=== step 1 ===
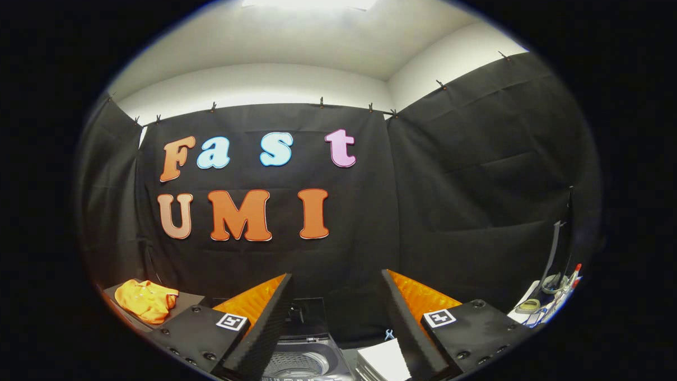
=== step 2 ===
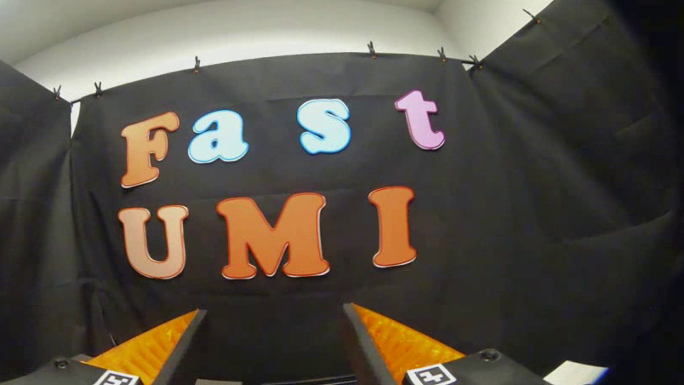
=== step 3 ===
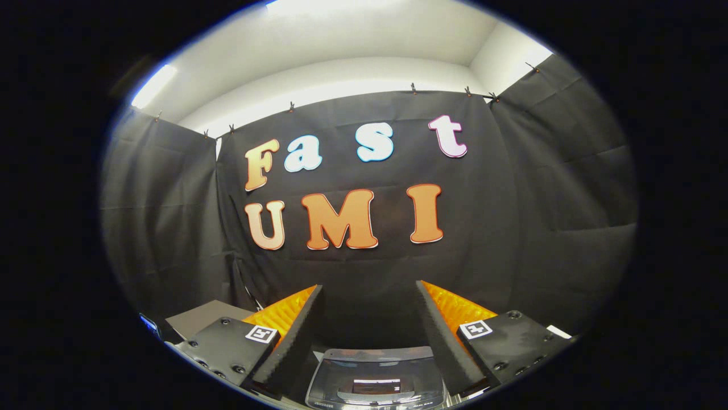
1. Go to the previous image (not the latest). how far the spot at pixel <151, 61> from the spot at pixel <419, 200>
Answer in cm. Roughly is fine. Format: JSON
{"value_cm": 188}
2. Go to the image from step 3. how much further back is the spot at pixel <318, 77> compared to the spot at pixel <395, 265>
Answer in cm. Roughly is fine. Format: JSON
{"value_cm": 45}
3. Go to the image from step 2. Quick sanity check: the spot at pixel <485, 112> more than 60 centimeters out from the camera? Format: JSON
{"value": true}
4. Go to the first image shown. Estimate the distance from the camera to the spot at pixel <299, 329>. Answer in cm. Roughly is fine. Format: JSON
{"value_cm": 45}
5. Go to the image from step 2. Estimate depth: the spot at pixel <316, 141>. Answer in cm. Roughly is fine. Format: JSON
{"value_cm": 102}
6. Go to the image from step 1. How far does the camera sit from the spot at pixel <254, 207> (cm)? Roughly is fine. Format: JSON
{"value_cm": 95}
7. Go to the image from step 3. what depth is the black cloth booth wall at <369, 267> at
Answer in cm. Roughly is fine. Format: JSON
{"value_cm": 88}
